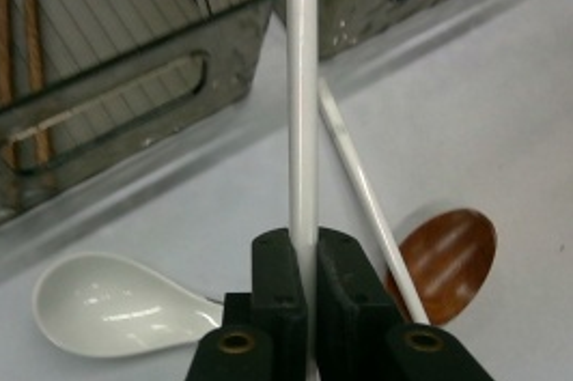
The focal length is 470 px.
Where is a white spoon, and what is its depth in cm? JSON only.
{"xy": [115, 311], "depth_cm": 20.2}
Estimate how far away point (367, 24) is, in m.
0.235
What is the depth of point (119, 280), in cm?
20.3
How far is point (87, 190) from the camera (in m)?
0.214
